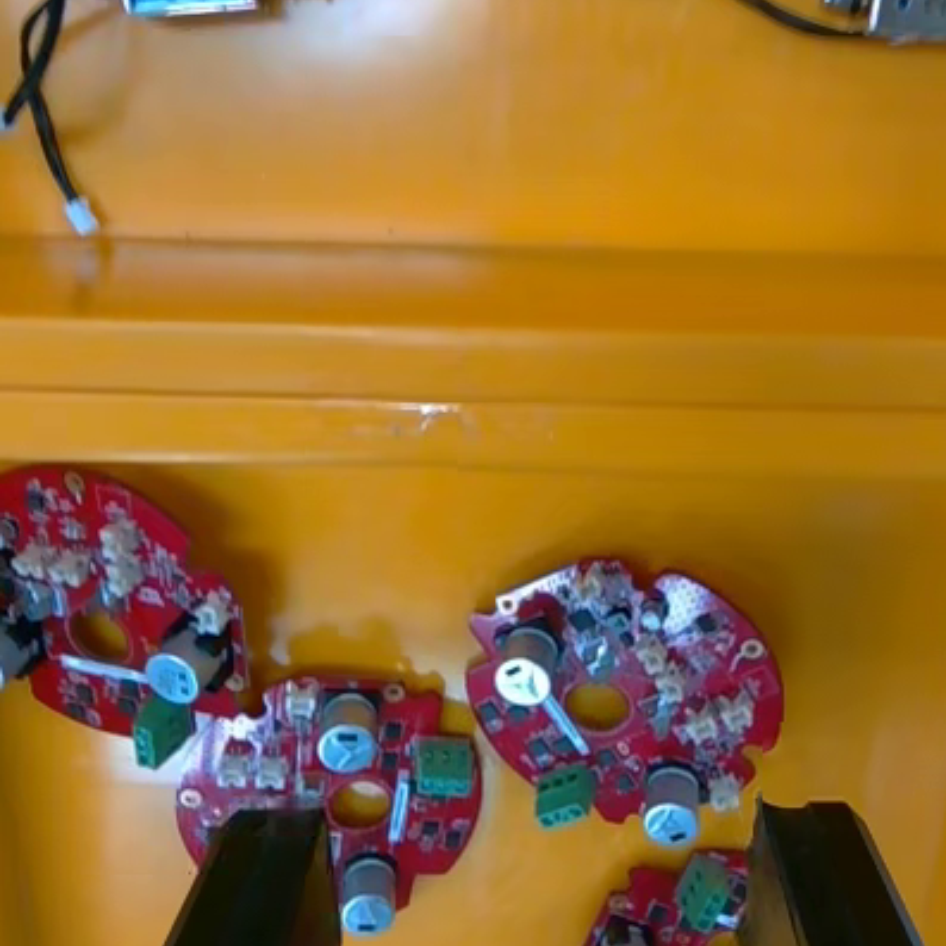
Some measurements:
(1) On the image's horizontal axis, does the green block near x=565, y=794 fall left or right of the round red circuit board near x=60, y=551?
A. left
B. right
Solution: B. right
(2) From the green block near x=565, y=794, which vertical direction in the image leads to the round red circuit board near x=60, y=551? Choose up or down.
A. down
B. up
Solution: B. up
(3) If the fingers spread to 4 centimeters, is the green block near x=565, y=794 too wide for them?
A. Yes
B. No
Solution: B. No
